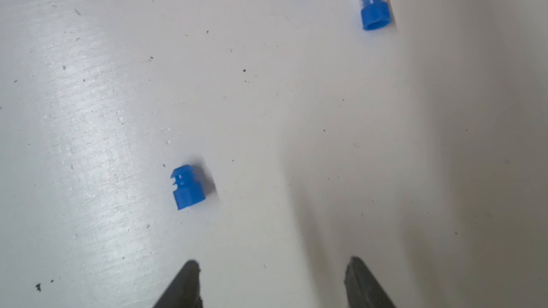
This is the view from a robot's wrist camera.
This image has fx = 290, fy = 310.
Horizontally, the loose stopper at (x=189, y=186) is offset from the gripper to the left.
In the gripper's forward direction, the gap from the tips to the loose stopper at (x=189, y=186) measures 6.3 cm.
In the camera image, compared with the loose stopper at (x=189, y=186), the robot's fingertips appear lower.
